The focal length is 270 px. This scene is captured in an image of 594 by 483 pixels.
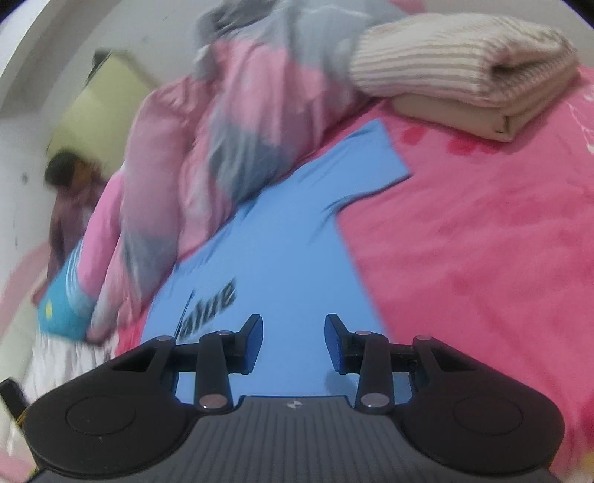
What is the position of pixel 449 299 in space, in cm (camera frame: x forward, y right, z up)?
(17.4, 10.9, -3.1)

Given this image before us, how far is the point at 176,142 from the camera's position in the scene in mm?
552

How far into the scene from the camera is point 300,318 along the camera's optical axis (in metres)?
0.259

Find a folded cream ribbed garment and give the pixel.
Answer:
(464,63)

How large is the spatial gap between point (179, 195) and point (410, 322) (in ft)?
1.762

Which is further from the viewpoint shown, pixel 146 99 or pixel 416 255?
pixel 146 99

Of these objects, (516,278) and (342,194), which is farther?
(342,194)

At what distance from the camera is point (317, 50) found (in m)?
0.399

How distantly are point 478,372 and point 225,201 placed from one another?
49.5 centimetres

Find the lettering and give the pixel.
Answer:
[211,305]

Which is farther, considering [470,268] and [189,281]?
[189,281]

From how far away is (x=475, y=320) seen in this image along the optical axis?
0.496 ft

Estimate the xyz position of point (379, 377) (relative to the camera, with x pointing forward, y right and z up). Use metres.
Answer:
(0.068, 0.023, -0.033)

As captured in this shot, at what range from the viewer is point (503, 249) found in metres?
0.162

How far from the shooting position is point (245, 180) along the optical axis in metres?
0.475

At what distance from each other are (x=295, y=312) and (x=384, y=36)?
16.00 inches

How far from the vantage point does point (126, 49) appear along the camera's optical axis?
1.568 m

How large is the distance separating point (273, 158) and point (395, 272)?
1.063ft

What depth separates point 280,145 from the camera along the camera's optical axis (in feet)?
1.474
